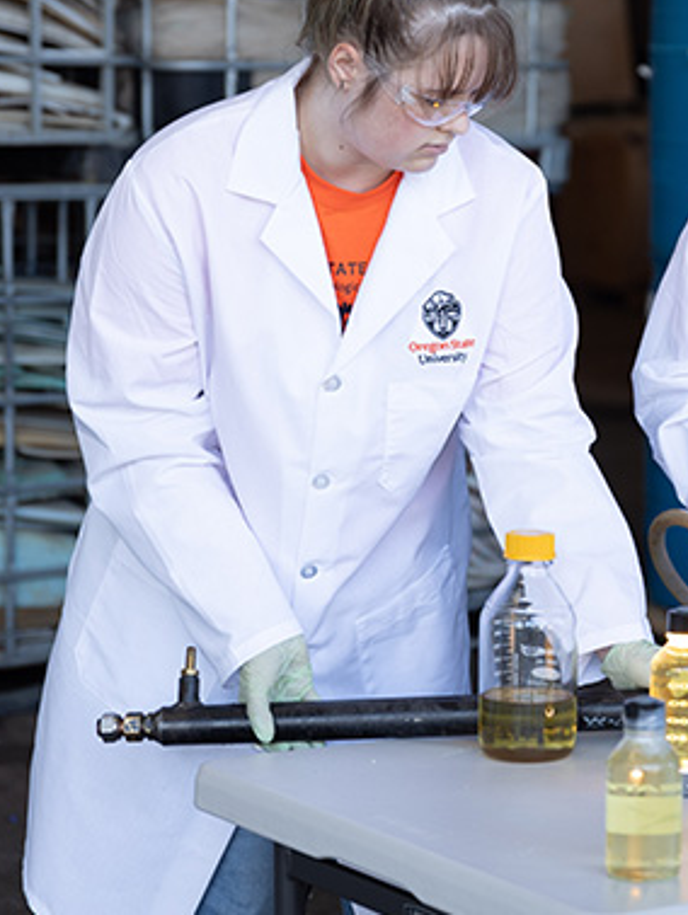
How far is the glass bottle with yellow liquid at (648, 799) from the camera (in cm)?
302.7
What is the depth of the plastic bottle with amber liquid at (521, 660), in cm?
341.6
